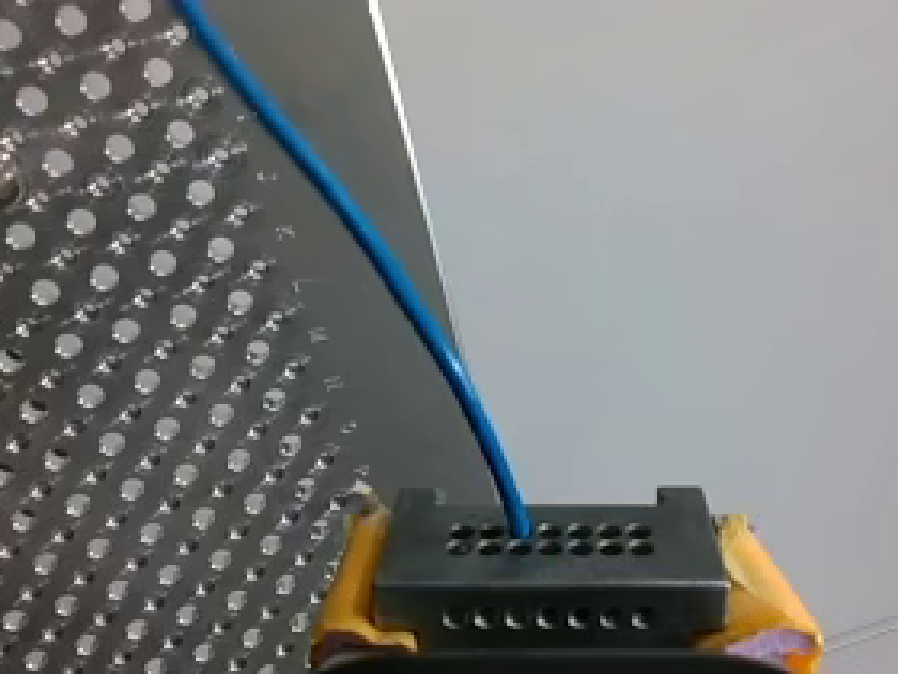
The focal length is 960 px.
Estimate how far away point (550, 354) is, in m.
1.092
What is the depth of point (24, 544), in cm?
36.4
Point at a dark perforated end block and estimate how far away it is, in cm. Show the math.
Pixel: (550, 563)
Edges: (376, 569), (723, 569)
Size in the image = 723 - 376 = 347 px
Actual size ≈ 4.0 cm
Depth = focal length × actual size / size in the image = 960 × 4.0 / 347 = 11.1 cm
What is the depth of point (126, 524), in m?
0.371
